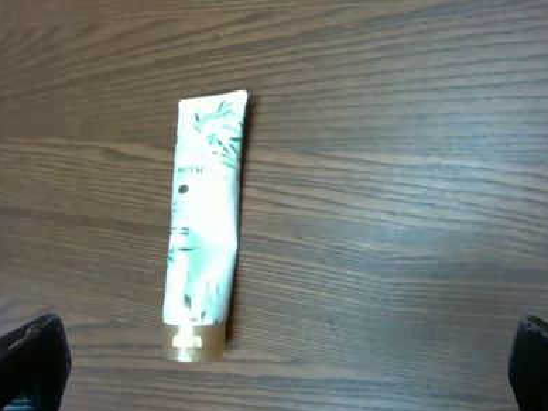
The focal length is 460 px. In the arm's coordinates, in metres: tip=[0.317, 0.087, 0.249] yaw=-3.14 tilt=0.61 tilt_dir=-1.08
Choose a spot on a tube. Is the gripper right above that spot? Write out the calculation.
Tube: at (211, 116)
Spot straight below the gripper: (397, 253)
Error right in the picture ≈ -0.146 m
Error up in the picture ≈ 0.108 m
Picture right, in the arm's axes = (cos(yaw), sin(yaw)) = (cos(-3.14), sin(-3.14)) = (-1.000, -0.002)
Picture up, in the arm's axes = (-sin(yaw), cos(yaw)) = (0.002, -1.000)
Move = error right × picture right + error up × picture up = -0.146 × (-1.000, -0.002) + 0.108 × (0.002, -1.000) = (0.146, -0.108) m
Goal = tip + move = (0.317, 0.087) + (0.146, -0.108) = (0.463, -0.021) m
Length of the move = √(0.146² + (-0.108)²) = 0.182 m
Lined up (within 0.02 m)? 0.182 ≥ 0.02, so no
